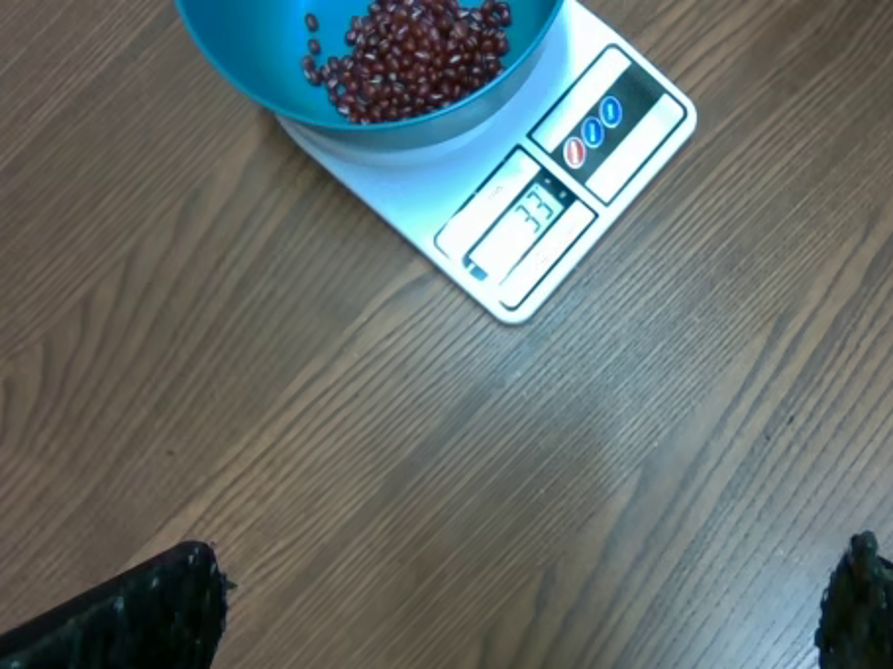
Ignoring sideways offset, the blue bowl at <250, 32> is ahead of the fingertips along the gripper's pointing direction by 25.7 cm.
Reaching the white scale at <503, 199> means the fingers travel 1.5 cm left, 0.1 cm up and 25.5 cm forward.
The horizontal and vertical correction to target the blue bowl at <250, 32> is 13.1 cm left and 7.7 cm up.
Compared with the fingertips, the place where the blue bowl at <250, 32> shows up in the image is higher.
